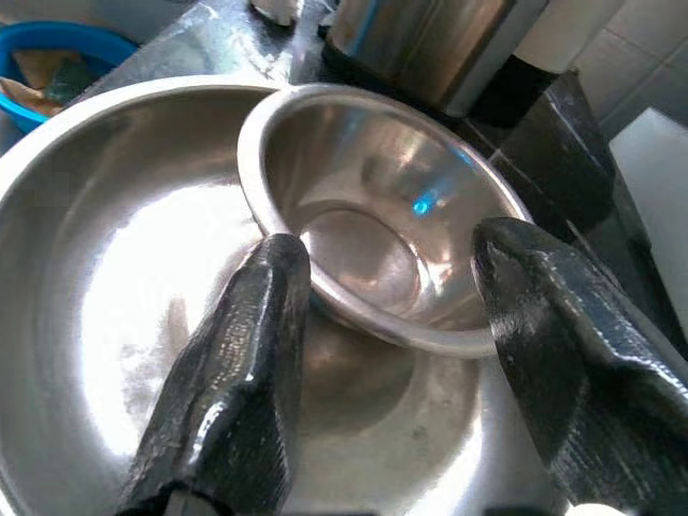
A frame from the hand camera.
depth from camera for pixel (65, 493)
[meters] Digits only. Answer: 0.088
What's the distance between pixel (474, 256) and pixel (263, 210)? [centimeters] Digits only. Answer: 5.6
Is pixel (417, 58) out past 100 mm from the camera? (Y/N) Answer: Y
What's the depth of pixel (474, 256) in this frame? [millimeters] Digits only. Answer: 102
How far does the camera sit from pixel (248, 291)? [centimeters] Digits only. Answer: 6.8
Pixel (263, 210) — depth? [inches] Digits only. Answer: 4.5
